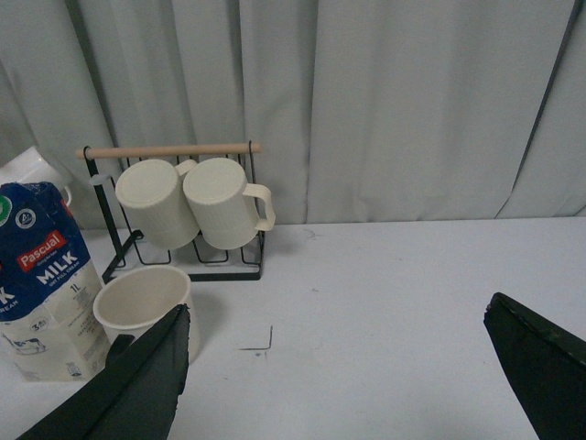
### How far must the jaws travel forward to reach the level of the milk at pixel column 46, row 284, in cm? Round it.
Approximately 17 cm.

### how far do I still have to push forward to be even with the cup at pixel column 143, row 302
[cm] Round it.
Around 24 cm forward.

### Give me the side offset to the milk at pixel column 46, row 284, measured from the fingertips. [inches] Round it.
That's 9 in to the left.

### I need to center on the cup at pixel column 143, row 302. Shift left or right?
Pretty sure it's left.

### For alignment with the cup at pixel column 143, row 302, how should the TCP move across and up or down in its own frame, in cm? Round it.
Shift 18 cm to the left and 21 cm down.

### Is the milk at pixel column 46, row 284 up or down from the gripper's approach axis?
Shift down.

